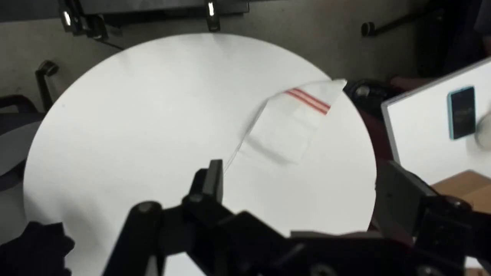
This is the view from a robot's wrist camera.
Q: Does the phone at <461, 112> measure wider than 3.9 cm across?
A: yes
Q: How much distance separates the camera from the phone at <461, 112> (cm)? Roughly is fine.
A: 73 cm
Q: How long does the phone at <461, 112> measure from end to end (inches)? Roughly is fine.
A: 5 in
